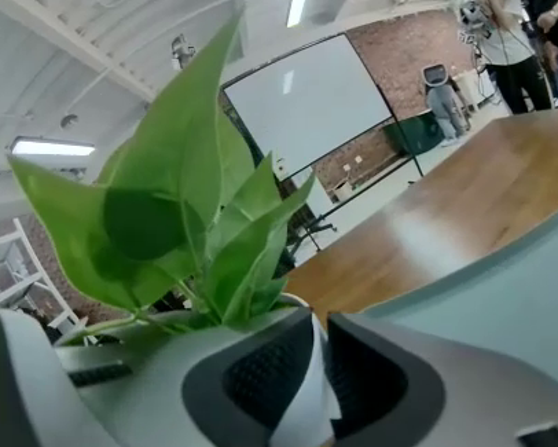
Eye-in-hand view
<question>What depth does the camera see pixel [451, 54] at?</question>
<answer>245.0 centimetres</answer>
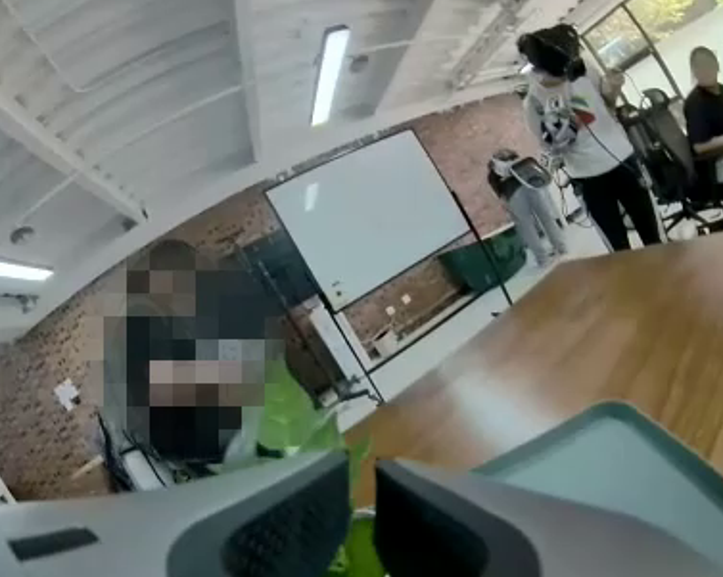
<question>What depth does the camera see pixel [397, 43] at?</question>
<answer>232.9 centimetres</answer>
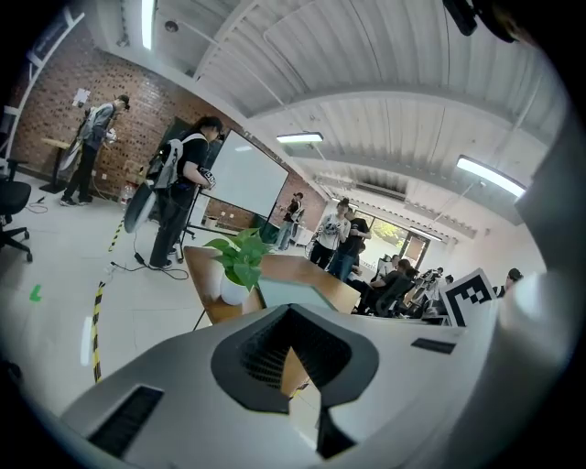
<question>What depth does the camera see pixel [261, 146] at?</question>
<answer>319.4 centimetres</answer>
